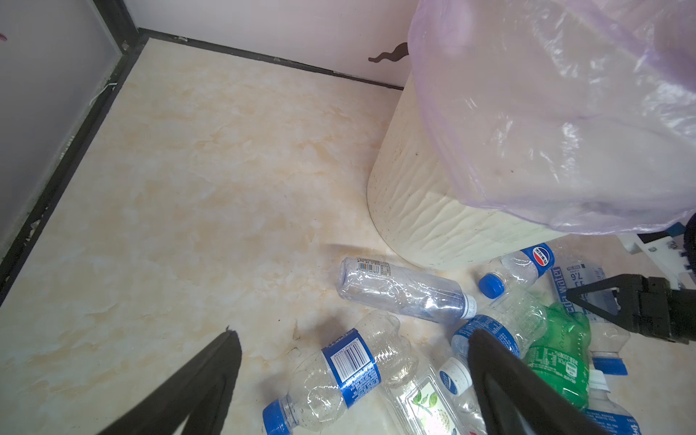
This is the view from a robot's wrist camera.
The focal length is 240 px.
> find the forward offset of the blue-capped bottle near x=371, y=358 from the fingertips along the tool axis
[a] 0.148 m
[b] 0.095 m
[b] 0.095 m
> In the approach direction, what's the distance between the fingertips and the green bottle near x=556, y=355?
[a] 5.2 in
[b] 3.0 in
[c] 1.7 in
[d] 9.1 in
[a] 5.2 in
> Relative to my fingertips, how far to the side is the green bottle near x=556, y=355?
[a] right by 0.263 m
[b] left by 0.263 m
[a] right by 0.263 m
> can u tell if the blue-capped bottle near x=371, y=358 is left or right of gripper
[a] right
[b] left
[a] right
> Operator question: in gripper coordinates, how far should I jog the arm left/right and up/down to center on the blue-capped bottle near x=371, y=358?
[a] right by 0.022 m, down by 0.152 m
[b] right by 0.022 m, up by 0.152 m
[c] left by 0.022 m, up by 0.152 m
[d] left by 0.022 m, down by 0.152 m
[a] right by 0.022 m, down by 0.152 m
